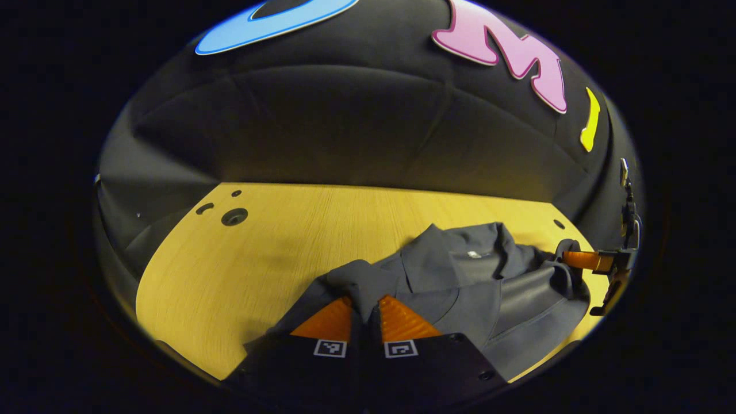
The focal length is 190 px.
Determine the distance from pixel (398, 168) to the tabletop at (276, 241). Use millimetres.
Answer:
approx. 257 millimetres
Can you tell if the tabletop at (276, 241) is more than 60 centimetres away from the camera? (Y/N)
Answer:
N
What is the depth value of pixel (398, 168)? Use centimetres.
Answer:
approx. 33.8 centimetres
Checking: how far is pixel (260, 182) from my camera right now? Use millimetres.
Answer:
approx. 359 millimetres
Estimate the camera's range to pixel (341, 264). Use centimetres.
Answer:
approx. 22.3 centimetres
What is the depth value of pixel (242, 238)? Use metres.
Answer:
approx. 0.235 metres
